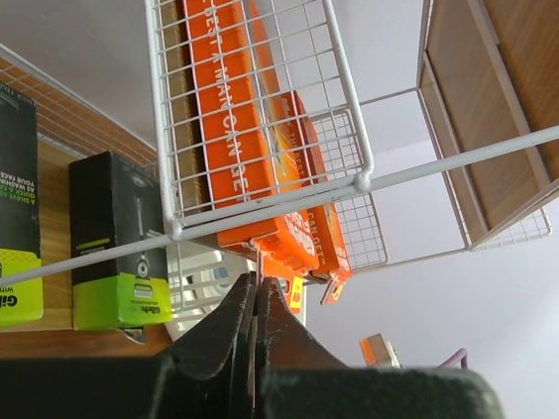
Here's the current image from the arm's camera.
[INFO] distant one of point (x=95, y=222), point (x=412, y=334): point (x=412, y=334)
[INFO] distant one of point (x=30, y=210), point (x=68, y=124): point (x=68, y=124)
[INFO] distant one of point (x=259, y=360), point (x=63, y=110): point (x=63, y=110)
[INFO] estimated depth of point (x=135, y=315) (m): 0.39
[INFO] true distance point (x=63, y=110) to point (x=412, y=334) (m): 0.75
